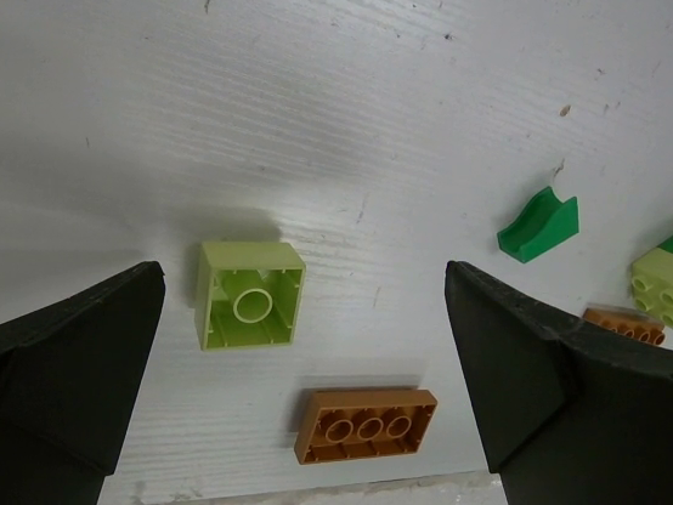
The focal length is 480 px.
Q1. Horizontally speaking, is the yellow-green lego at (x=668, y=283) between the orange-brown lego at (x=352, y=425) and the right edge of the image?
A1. yes

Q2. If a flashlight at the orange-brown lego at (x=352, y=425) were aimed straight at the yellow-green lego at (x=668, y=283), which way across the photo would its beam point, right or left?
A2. right

